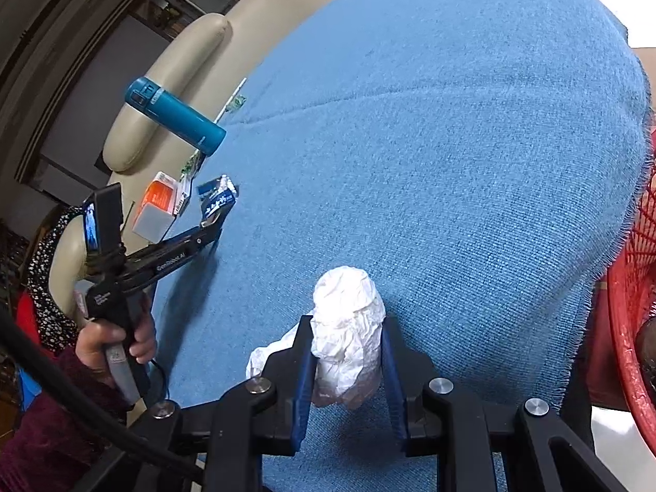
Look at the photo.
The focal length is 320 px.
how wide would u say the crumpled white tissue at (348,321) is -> 2.3 centimeters
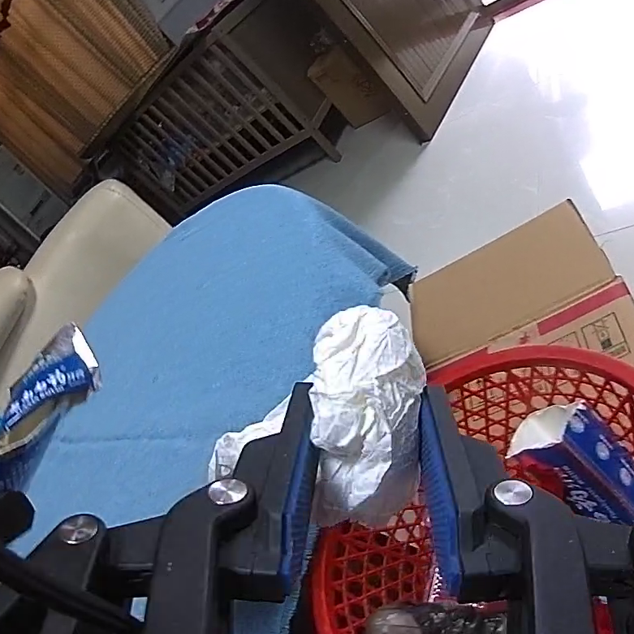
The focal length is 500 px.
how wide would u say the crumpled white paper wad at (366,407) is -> 2.3 centimeters
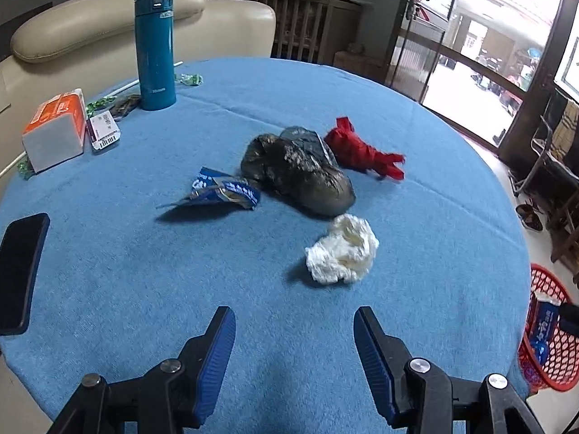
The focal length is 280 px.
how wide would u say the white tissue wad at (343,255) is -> 6.1 centimeters
